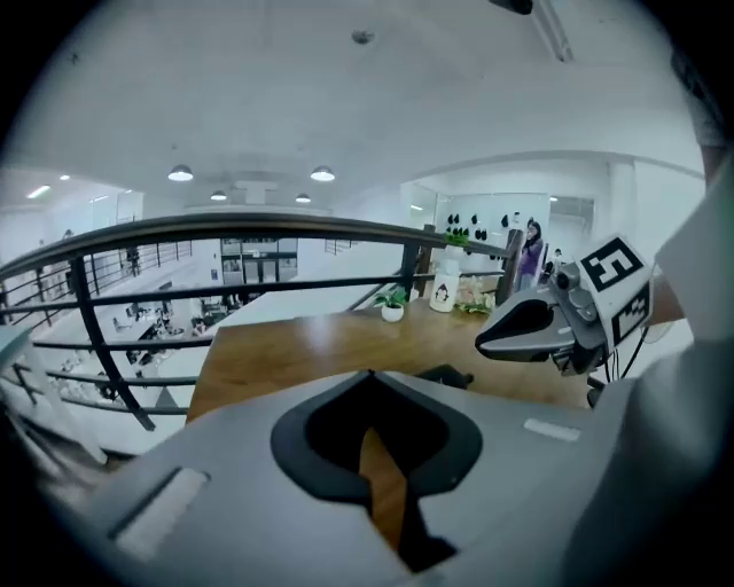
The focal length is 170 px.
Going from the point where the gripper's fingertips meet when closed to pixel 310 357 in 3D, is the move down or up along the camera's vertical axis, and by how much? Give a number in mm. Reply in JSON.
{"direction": "down", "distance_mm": 80}

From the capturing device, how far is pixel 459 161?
1.873 m

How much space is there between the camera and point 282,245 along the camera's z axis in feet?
18.398

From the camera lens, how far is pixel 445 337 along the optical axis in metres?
0.423

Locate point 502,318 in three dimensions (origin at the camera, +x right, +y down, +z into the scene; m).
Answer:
(0.155, 0.034, 0.172)

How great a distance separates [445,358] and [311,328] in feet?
1.048

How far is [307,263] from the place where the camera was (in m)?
5.900

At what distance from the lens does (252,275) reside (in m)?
5.331

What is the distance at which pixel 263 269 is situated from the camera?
18.022 ft

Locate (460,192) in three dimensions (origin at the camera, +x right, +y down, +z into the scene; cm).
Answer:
(228.8, -246.0, 375.4)

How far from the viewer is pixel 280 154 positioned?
10.281 feet

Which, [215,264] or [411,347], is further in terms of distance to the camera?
[215,264]

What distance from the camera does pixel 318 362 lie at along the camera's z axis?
0.302 m

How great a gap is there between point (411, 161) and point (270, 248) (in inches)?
199.97

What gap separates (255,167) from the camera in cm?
344.5

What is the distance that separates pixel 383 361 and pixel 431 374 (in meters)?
0.117

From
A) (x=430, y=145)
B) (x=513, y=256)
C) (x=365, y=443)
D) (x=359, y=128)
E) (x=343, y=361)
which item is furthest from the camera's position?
(x=359, y=128)

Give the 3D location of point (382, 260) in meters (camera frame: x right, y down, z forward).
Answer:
(0.156, -0.354, 2.137)

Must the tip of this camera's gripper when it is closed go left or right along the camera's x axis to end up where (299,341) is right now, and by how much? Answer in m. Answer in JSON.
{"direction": "left", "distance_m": 0.163}

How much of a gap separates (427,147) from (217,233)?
3062 mm

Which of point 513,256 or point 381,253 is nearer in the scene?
point 513,256

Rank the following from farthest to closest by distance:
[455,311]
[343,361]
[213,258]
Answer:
[213,258]
[455,311]
[343,361]

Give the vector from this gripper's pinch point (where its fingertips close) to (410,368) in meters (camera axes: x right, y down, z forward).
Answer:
(0.068, 0.098, 0.197)

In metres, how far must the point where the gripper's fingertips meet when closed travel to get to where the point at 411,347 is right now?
0.289

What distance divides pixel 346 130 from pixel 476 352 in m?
3.958

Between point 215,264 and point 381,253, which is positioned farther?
point 215,264

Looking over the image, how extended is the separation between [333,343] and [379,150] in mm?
3908
